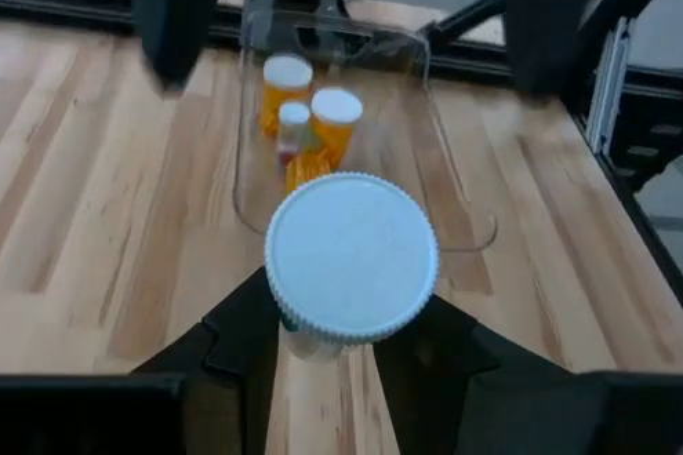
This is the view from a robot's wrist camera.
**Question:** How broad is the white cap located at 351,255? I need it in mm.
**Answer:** 28 mm

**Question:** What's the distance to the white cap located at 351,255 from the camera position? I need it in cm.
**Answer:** 7.1 cm

